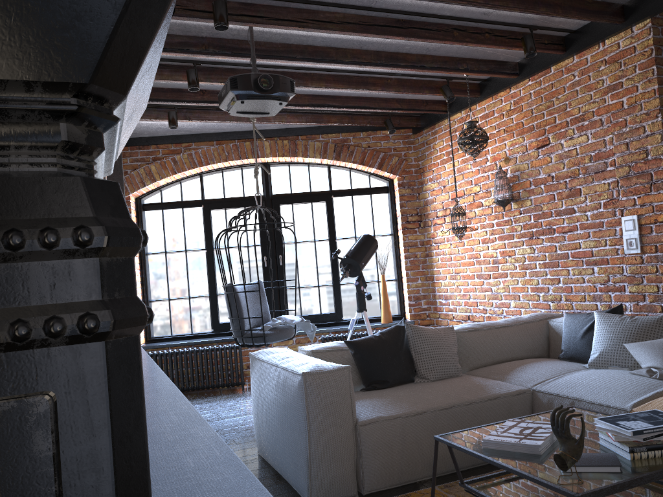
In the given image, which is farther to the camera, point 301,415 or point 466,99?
point 466,99

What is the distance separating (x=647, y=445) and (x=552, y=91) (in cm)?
327

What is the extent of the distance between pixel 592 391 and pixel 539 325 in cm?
126

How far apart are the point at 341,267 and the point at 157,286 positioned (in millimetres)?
39224

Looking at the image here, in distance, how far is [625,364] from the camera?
3.30 metres

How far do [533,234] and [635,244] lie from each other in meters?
0.99

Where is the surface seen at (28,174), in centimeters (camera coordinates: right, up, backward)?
(-12, 3, -22)

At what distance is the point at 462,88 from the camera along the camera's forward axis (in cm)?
516

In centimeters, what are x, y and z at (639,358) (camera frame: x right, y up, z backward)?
(170, -58, -317)

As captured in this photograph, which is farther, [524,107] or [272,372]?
[524,107]

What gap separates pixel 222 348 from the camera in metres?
5.90

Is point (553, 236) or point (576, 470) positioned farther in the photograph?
point (553, 236)

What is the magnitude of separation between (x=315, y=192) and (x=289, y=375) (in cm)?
384

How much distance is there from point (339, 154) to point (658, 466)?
193 inches

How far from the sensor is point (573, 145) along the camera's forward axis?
434 cm

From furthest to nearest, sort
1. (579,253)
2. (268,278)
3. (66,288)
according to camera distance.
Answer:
(268,278)
(579,253)
(66,288)

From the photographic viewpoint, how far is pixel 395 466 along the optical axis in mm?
2884

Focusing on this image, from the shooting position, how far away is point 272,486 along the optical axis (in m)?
3.07

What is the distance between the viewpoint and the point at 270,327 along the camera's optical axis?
465cm

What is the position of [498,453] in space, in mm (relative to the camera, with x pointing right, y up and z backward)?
(607, -733, -2091)

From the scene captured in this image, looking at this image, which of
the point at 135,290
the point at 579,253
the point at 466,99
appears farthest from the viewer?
the point at 466,99

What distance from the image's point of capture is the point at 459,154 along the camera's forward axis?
566cm

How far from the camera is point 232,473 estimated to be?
813 mm
